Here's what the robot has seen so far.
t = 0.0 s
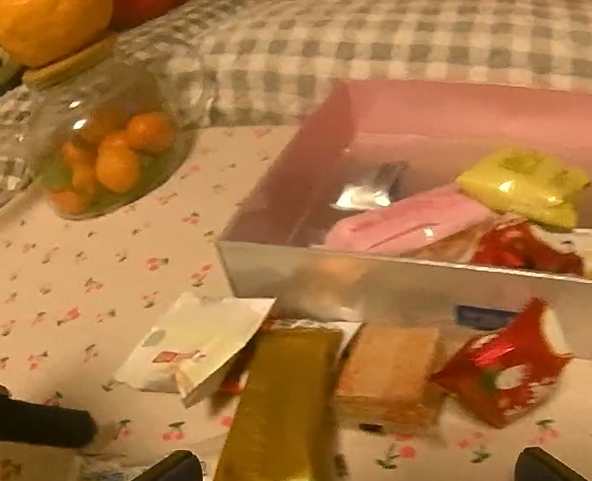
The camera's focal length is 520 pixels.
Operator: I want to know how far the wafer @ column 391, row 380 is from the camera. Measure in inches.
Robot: 7.4 inches
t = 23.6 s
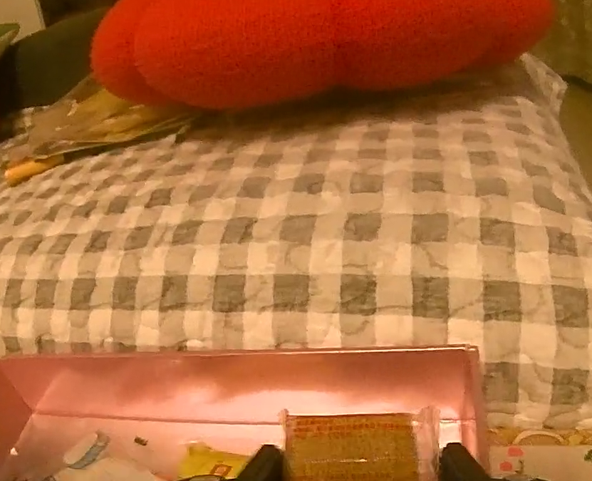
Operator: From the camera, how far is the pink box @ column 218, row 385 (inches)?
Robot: 9.2 inches
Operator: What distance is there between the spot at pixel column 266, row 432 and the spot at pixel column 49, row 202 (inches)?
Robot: 9.5 inches
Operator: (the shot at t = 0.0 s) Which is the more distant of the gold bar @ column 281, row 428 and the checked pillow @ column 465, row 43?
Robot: the checked pillow
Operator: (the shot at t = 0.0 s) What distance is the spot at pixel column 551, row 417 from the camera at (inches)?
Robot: 7.2 inches
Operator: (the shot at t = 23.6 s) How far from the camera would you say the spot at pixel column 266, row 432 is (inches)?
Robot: 9.2 inches
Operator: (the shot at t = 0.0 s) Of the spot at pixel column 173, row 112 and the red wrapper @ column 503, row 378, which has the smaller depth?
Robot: the red wrapper @ column 503, row 378
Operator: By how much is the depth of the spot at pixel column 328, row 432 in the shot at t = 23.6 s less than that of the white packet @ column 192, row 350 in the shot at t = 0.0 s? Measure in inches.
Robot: 4.0 inches
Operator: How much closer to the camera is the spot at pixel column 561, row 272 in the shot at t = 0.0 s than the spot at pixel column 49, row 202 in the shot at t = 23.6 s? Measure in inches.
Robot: 6.5 inches
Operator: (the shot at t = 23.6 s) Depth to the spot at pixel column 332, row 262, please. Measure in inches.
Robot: 9.3 inches
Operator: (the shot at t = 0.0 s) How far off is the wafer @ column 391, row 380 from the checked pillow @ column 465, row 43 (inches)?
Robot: 11.3 inches
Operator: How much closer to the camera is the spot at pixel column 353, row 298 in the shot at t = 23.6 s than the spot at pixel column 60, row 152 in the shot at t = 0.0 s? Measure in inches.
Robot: 6.5 inches
